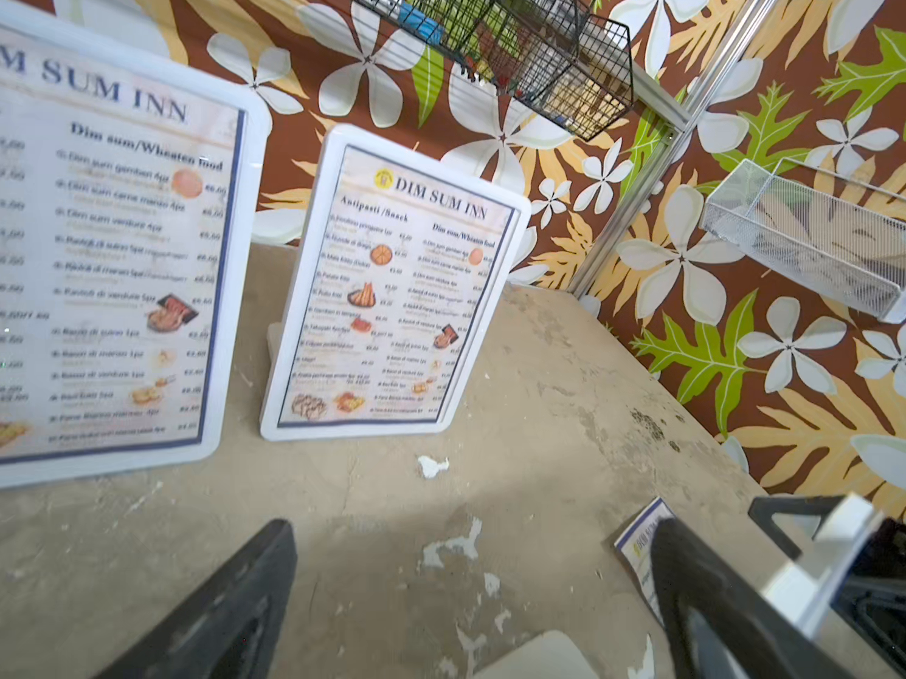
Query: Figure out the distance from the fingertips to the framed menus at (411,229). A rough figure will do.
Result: 230mm
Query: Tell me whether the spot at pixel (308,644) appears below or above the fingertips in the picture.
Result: below
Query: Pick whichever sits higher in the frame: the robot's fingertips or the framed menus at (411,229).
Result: the framed menus at (411,229)
